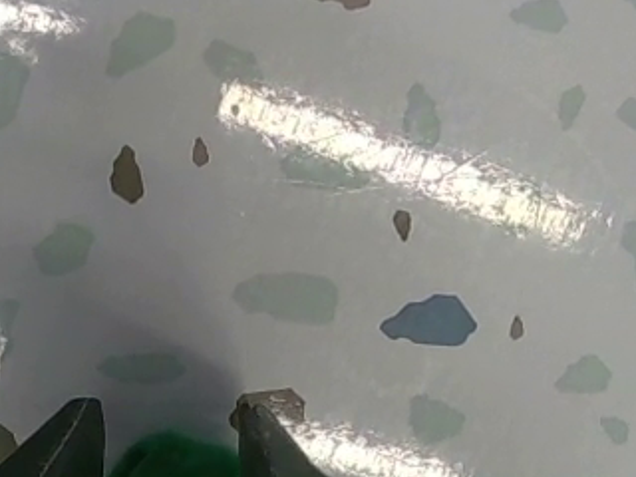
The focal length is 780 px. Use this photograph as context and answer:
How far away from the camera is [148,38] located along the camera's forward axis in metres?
0.137

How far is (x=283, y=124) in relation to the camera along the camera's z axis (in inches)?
5.76

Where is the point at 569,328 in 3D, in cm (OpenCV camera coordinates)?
(5.2, 1.9, 17.0)

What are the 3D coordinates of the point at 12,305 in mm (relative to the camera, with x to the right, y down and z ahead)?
(-58, 12, 141)

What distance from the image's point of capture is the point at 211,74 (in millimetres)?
141

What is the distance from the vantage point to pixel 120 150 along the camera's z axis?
0.459ft

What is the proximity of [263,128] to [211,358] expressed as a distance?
46 millimetres

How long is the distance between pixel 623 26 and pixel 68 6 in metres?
0.104

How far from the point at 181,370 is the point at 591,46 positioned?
0.101 m

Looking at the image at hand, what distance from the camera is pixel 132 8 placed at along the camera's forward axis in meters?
0.136

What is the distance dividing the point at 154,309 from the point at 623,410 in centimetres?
10.5

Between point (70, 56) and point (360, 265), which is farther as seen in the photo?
point (360, 265)

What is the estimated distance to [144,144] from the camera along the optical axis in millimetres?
141

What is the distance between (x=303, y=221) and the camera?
0.496 feet

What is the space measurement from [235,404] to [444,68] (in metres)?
0.077

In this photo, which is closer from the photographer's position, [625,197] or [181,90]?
[181,90]

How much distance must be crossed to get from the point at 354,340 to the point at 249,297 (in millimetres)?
24

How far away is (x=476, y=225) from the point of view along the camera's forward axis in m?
0.160

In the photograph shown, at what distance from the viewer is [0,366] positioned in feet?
0.467

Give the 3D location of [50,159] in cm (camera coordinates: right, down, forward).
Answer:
(-4.9, -1.4, 13.7)

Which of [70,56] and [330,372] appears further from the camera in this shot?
[330,372]
